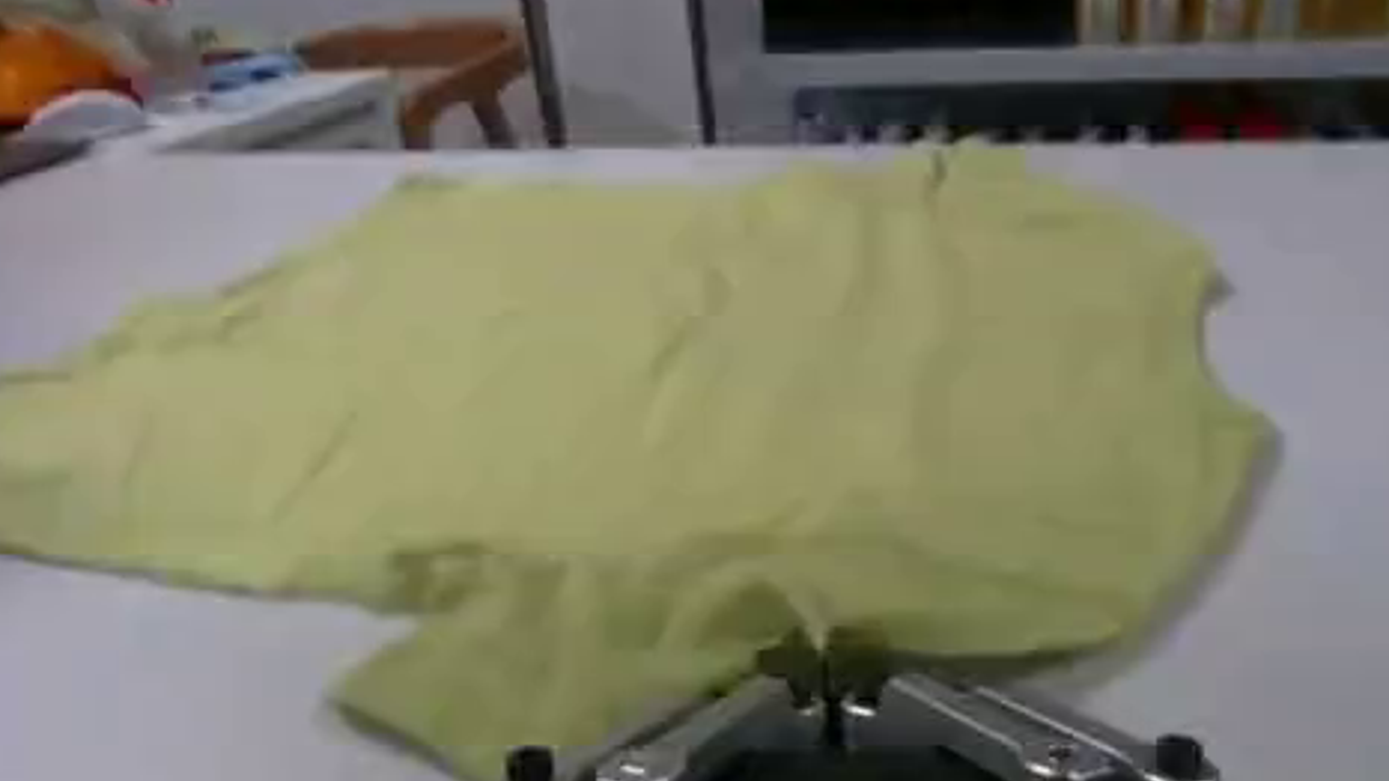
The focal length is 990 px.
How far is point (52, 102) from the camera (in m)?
1.059
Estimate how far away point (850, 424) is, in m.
0.362
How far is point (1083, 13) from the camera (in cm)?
126.5
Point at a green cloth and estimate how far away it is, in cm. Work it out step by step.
Pixel: (618, 424)
Opposite edges: (73, 561), (1200, 316)
Size in the image = √((1200 − 73)² + (561 − 316)²) = 1153 px
Actual size ≈ 43.2 cm
Distance from the camera = focal length × actual size / size in the image = 990 × 43.2 / 1153 = 37.1 cm
